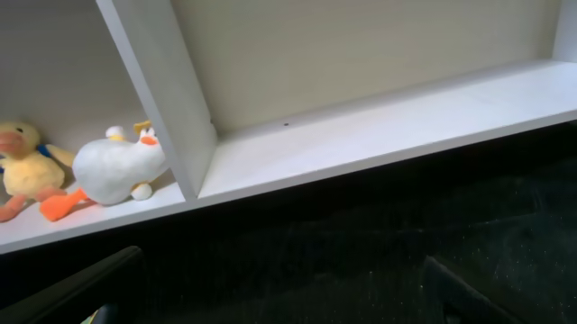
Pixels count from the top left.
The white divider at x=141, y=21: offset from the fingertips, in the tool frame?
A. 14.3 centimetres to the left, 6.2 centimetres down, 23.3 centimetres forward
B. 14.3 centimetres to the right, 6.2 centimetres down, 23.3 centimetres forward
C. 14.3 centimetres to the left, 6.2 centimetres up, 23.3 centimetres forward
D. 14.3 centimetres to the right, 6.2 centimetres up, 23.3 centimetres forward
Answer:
C
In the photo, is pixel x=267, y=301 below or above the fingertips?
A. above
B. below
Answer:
B
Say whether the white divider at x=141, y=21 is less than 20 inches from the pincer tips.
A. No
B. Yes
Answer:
B
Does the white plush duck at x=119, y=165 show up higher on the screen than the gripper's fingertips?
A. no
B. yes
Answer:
B
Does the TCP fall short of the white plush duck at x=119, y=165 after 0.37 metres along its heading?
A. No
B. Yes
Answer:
A
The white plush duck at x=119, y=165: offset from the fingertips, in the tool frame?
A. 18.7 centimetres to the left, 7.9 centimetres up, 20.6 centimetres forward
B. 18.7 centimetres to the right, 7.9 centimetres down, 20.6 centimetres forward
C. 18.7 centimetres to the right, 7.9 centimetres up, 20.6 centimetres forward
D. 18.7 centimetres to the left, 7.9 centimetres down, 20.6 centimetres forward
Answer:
D
